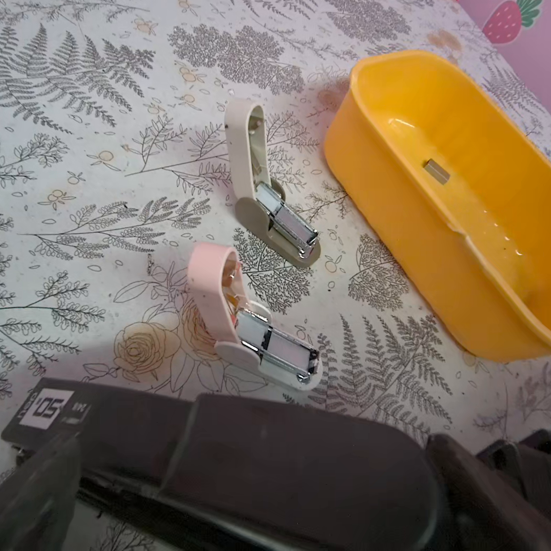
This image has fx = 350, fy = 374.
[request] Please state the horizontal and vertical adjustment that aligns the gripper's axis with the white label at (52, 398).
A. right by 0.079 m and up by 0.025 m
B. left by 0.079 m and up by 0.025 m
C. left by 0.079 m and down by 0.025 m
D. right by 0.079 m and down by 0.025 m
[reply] C. left by 0.079 m and down by 0.025 m
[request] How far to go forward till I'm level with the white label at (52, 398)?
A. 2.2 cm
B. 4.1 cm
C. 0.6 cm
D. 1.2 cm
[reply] B. 4.1 cm
